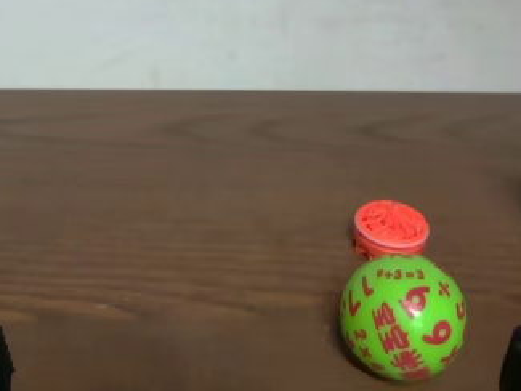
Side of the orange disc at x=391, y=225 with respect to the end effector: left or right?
Right
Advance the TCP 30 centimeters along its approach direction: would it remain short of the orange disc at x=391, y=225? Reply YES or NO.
NO
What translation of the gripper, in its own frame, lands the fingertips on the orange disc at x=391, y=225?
Right 10.2 centimeters, then down 12.5 centimeters, then forward 24.2 centimeters
